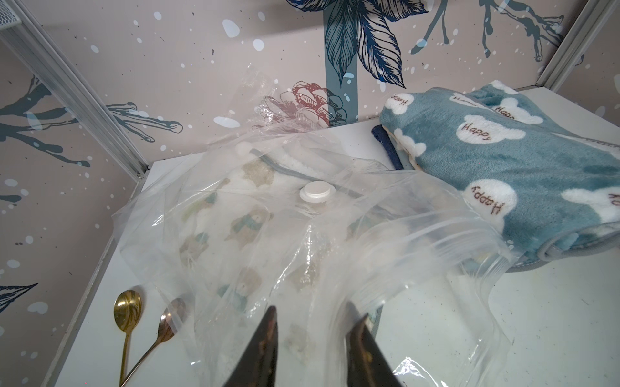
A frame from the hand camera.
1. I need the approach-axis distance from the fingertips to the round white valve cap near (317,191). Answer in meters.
0.291 meters.
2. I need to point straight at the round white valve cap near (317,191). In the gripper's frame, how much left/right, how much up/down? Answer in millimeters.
17 millimeters to the right, then 95 millimeters down.
